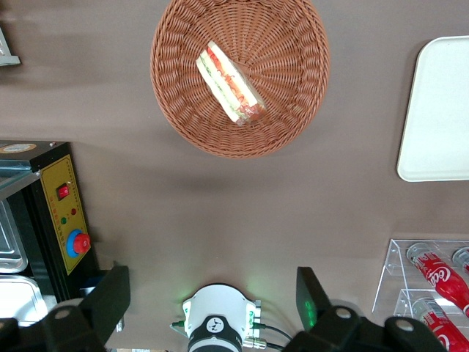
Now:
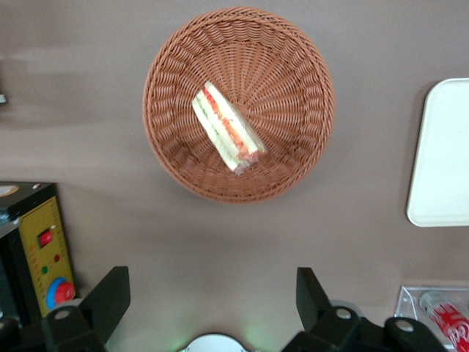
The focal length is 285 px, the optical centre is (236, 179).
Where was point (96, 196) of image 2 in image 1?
[107, 154]
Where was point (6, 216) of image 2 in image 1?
[28, 168]
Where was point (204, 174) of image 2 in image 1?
[208, 131]
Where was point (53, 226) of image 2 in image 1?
[69, 182]
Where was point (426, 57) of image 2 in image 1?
[419, 16]
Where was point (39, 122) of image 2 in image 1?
[53, 83]
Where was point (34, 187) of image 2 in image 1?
[51, 144]
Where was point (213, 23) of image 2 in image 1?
out of view
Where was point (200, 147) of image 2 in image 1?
[204, 106]
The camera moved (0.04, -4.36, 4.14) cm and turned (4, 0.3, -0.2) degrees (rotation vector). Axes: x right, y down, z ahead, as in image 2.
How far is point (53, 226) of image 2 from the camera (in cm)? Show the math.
Match in image 1: (69, 182)
Lens distortion: small
Corrected for the turn = (69, 182) rotated by (-4, -0.3, 0.2) degrees = (66, 201)
Disparity in y = 201 − 226 = -25 px
Pixels from centre = 201 − 179 = 22 px
Depth = (focal length × move down − pixels from centre × move ahead) / disparity = (285 × (-4.36) − 22 × 4.14) / (-25) = (-1242.6 − 91.08) / (-25) = -1333.68 / (-25) = 53.3 cm
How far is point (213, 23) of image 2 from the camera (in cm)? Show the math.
Match in image 1: out of view, so can't triangulate
Estimated depth ≈ 39.6 cm
